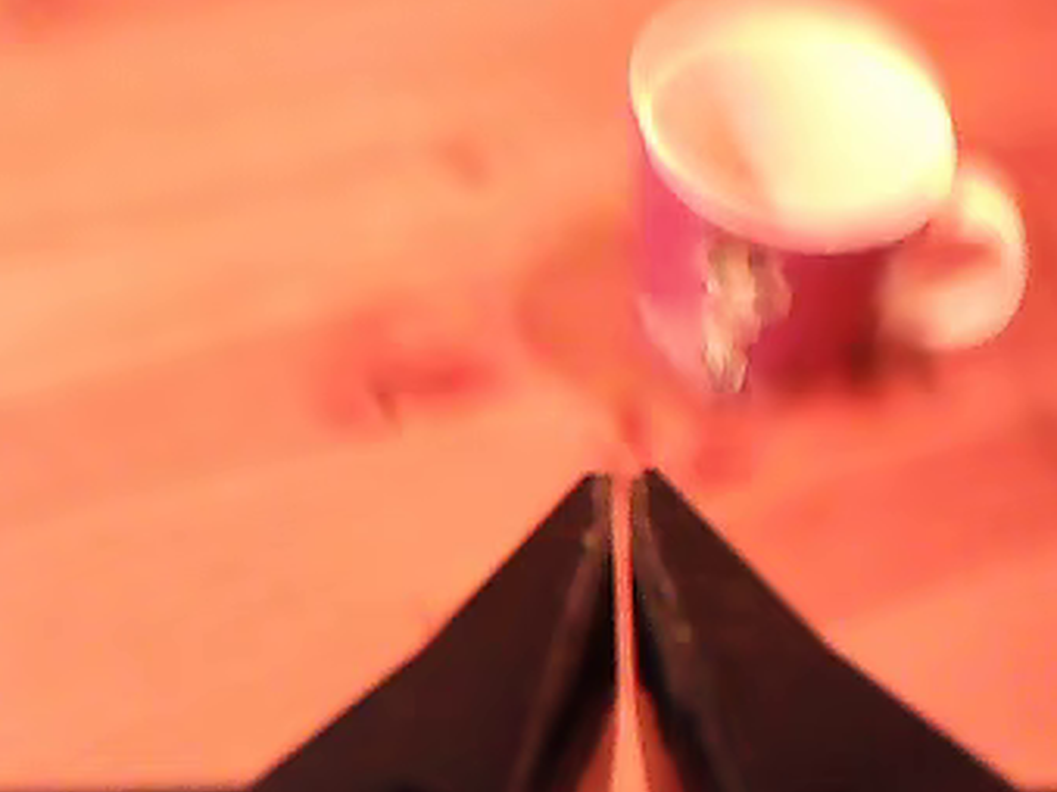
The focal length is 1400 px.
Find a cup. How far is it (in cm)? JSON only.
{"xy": [749, 169], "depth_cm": 42.0}
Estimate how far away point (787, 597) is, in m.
0.361
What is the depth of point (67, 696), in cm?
32.9
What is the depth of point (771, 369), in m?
0.386
